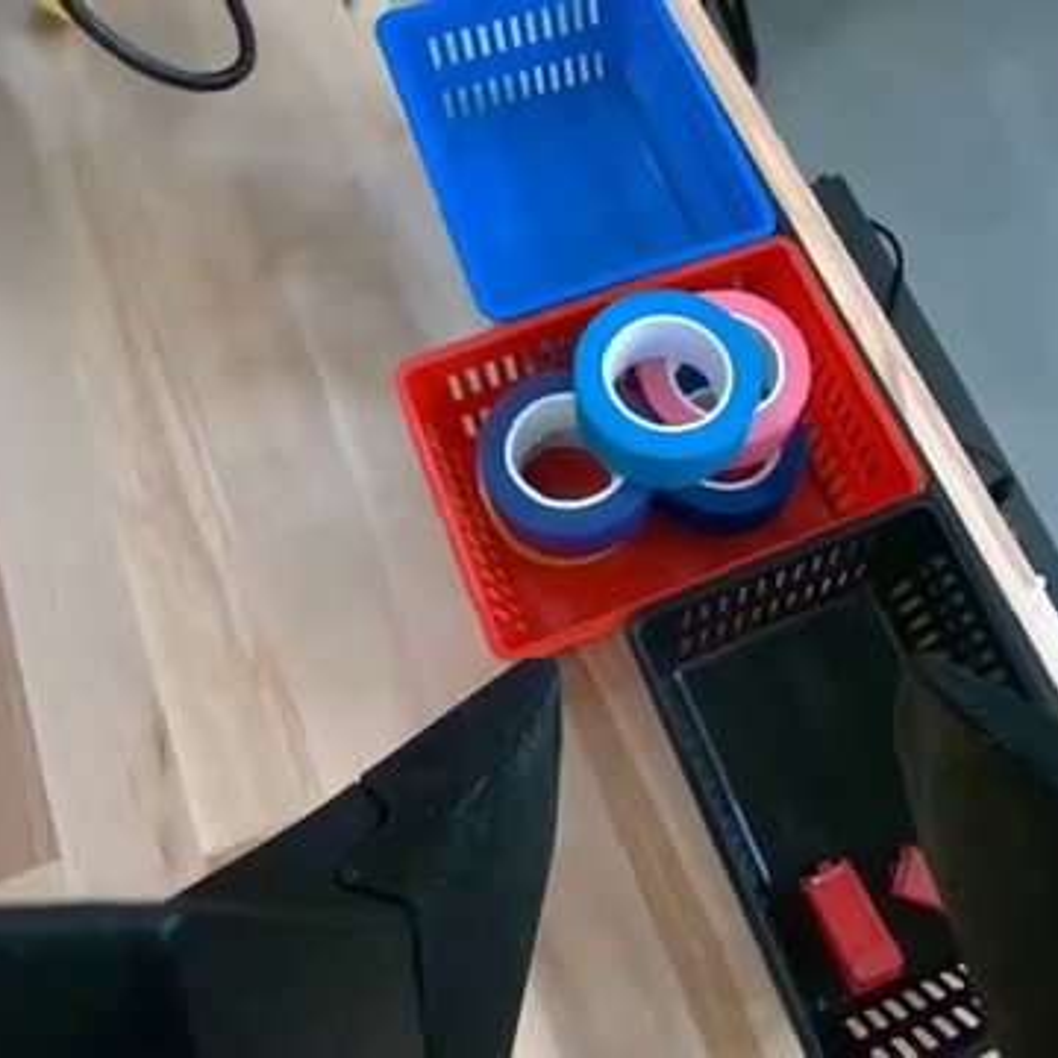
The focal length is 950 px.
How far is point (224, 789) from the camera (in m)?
0.333
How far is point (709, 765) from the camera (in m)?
0.332
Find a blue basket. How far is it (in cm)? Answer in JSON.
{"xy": [592, 174], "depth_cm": 42.2}
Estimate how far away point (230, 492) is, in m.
0.370
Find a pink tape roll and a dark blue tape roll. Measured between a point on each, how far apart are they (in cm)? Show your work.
Pink tape roll: pixel (783, 342), depth ≈ 33.8 cm
Dark blue tape roll: pixel (724, 509), depth ≈ 34.6 cm
Difference across the image ≈ 6.3 cm
Depth difference = 34.6 − 33.8 = 0.8 cm
Total distance = √(difference across the image² + depth difference²) = √(6.3² + 0.8²) = 6.4 cm
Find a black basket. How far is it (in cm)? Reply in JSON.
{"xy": [768, 650], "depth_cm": 34.8}
